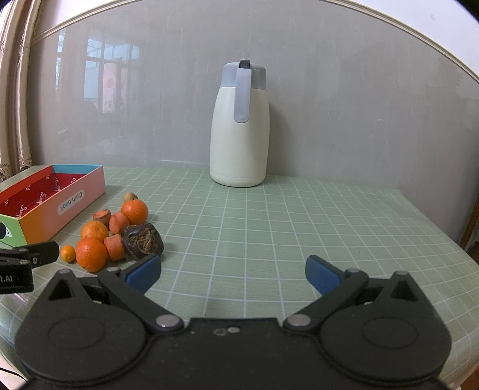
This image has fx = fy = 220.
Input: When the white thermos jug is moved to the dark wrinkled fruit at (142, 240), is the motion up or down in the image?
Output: down
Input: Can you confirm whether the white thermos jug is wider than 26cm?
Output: no
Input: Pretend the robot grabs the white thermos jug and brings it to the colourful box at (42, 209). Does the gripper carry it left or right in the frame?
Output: left
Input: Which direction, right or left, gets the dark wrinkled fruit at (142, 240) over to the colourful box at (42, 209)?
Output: left
